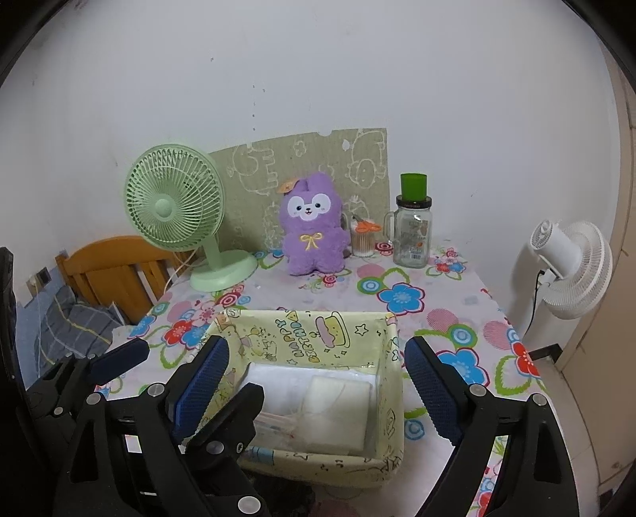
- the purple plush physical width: 12 centimeters
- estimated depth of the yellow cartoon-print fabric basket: 25 centimeters
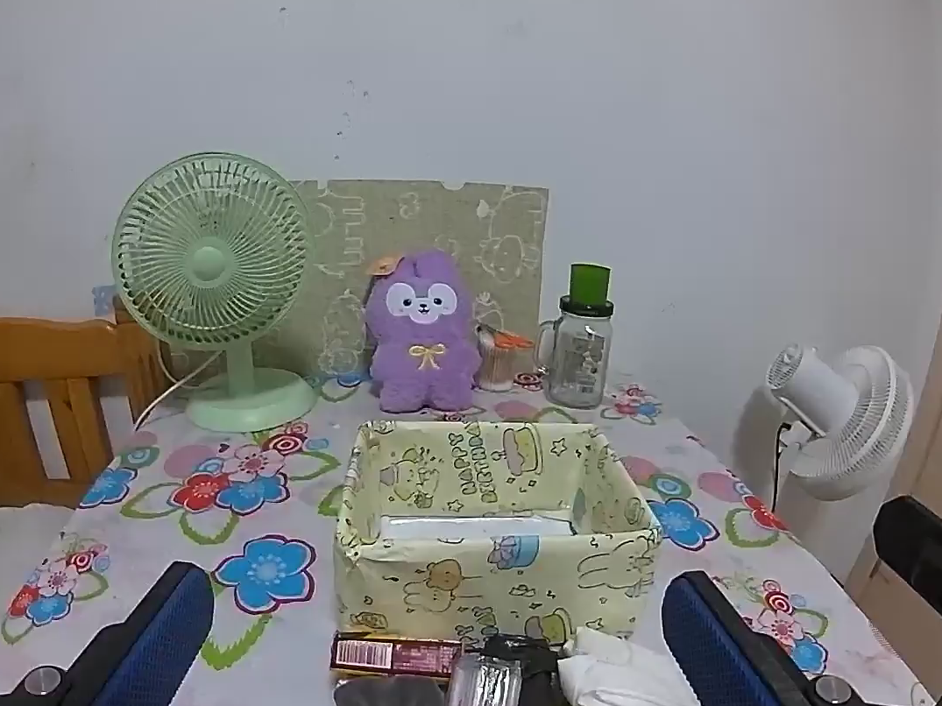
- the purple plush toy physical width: 13 centimeters
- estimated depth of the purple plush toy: 67 centimeters
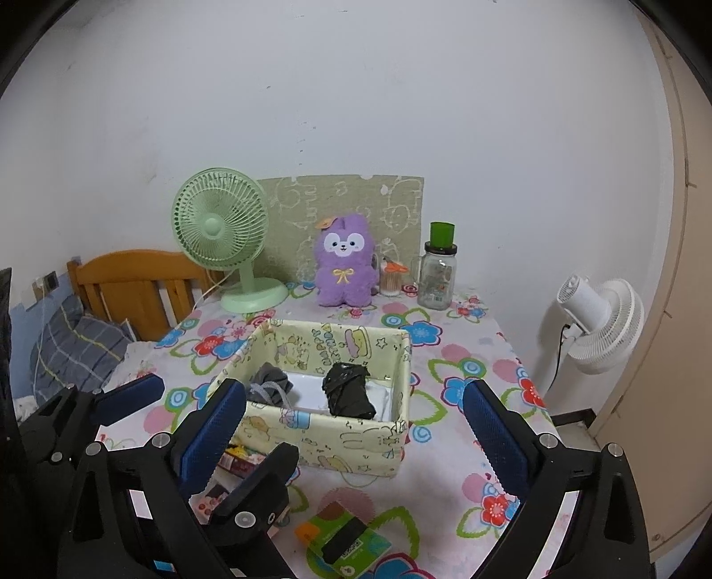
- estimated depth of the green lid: 52 centimeters
